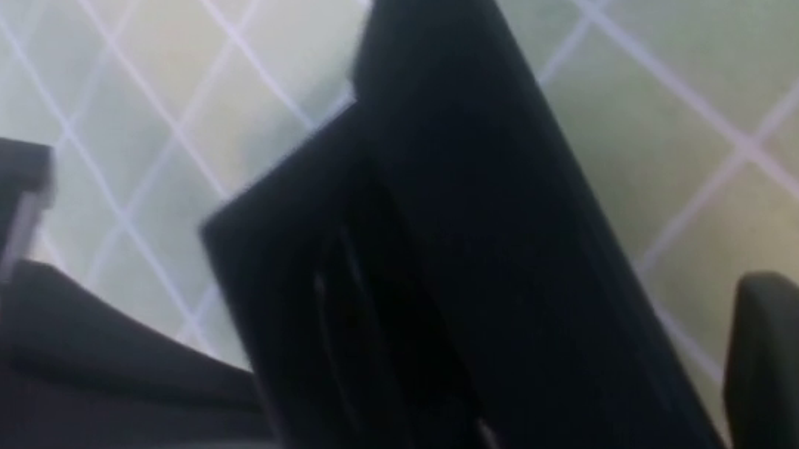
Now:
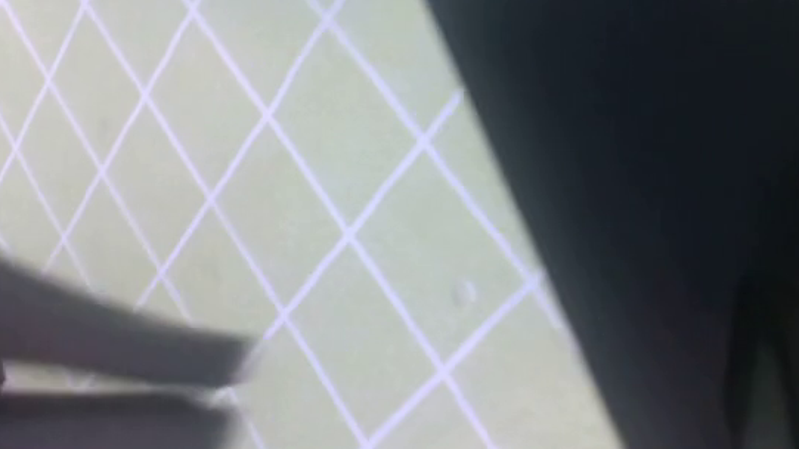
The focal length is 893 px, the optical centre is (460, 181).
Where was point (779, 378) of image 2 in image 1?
on the gripper
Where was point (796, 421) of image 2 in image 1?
on the gripper
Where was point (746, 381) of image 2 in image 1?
on the gripper
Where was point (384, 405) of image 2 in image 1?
out of view
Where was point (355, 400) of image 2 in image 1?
out of view
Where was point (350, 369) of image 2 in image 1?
out of view
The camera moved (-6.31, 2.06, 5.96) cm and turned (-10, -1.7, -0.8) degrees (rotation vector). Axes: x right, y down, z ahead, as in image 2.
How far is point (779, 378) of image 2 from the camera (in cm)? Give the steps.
Same point in image 1: it moves with the camera, so can't triangulate
Estimated depth ~ 9.4 cm
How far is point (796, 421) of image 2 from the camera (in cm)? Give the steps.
Same point in image 1: it moves with the camera, so can't triangulate
Estimated depth ~ 8.0 cm
